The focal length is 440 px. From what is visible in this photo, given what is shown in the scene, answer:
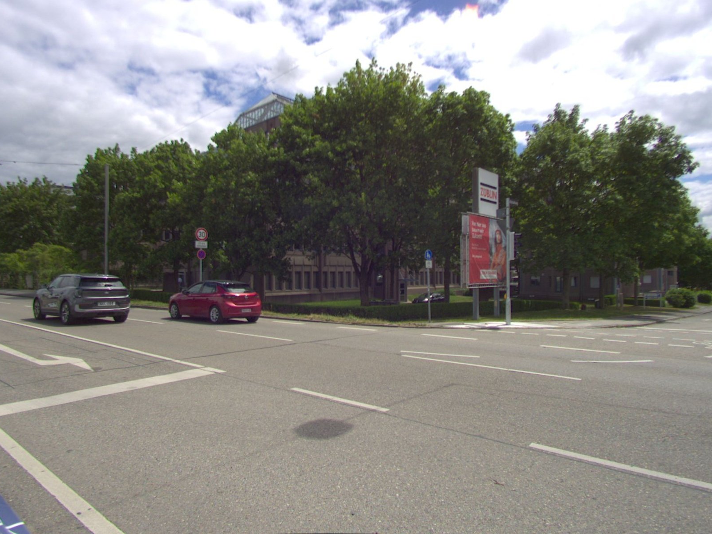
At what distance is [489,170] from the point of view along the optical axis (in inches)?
937

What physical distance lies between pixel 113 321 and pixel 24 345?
11.4ft

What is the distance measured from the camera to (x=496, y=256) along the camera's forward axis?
2160cm

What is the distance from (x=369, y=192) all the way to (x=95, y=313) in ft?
51.1

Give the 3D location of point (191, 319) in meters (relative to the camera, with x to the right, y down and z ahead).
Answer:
(-5.78, 1.78, 15.24)

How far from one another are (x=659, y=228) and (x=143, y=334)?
2360cm

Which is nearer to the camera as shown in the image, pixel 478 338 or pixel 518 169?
pixel 478 338

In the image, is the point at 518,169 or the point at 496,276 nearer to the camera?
the point at 496,276

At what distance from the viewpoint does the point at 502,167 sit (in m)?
25.2

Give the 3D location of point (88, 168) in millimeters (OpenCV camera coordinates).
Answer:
(-22620, -8071, 36205)

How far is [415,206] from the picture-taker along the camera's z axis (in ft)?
79.0

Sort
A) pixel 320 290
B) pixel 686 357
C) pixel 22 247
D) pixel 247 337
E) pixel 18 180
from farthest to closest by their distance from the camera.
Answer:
1. pixel 18 180
2. pixel 22 247
3. pixel 320 290
4. pixel 247 337
5. pixel 686 357

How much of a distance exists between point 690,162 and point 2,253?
70322 millimetres

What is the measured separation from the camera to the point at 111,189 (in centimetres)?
3510

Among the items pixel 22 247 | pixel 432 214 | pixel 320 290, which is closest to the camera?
pixel 432 214

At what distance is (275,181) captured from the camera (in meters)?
26.9

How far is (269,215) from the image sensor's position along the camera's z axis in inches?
1022

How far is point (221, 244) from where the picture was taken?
89.8 ft

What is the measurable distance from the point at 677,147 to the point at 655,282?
176 ft

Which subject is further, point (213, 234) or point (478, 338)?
point (213, 234)

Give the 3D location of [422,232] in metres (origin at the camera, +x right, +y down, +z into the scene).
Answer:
(3.56, -1.79, 24.28)

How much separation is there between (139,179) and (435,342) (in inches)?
1125

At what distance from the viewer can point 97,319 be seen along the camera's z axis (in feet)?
39.5
